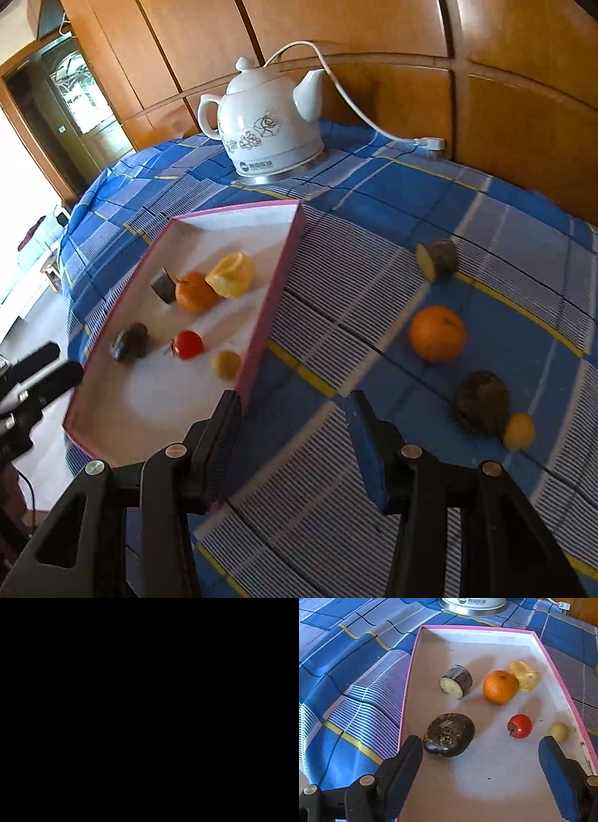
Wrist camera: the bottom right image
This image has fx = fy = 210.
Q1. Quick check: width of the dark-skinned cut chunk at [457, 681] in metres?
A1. 0.033

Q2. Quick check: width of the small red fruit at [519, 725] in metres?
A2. 0.026

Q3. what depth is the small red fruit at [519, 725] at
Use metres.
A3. 0.208

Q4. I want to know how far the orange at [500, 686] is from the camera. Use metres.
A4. 0.232

